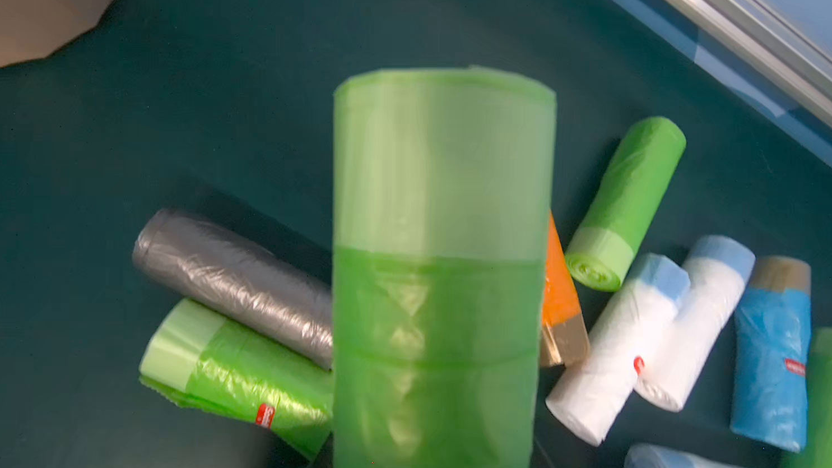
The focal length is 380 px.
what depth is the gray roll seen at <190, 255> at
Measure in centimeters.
21.0 centimeters.

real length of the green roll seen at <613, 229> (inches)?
5.9 inches.

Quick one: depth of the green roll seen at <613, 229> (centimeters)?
28.4 centimeters.

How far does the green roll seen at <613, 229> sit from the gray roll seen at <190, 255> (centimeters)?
28.4 centimeters.

